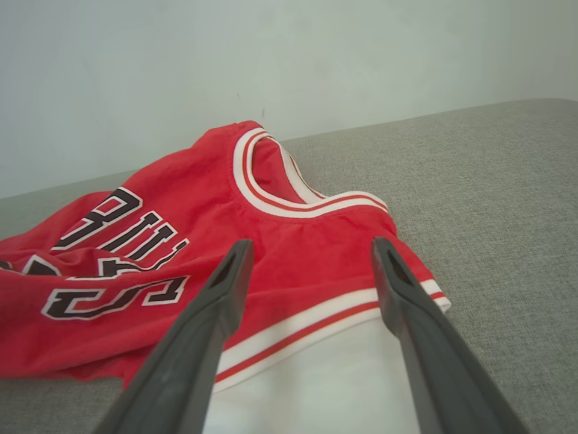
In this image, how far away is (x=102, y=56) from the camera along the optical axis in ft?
1.678

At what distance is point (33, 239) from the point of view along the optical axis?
21.7cm

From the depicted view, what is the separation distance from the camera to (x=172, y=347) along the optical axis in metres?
0.070

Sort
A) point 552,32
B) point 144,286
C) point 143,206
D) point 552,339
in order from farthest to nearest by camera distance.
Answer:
1. point 552,32
2. point 143,206
3. point 144,286
4. point 552,339

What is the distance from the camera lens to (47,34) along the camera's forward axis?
50.3 centimetres

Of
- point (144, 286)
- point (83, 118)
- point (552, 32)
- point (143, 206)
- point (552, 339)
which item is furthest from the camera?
point (83, 118)

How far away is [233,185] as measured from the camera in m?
0.240

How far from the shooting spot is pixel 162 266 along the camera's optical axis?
203mm

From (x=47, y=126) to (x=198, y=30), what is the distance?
1.118ft

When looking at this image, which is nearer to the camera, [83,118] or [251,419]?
[251,419]

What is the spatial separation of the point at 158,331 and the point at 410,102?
19.22 inches

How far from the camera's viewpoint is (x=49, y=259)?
0.585 feet

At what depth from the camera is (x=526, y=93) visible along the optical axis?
17.52 inches

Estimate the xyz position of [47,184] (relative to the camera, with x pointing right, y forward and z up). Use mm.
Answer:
(-490, 657, 64)

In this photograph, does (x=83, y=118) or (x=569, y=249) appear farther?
(x=83, y=118)

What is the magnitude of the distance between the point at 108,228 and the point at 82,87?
0.452 meters

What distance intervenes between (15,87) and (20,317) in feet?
1.884

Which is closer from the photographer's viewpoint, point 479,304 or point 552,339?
point 552,339

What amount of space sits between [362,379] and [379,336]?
0.065 ft

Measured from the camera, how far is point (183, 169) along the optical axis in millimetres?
244

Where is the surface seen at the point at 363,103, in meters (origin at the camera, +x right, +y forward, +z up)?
(0.126, 0.495, 0.187)

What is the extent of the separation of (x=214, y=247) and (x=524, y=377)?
177mm

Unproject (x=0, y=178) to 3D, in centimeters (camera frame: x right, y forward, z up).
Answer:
(-58.8, 66.0, 7.7)
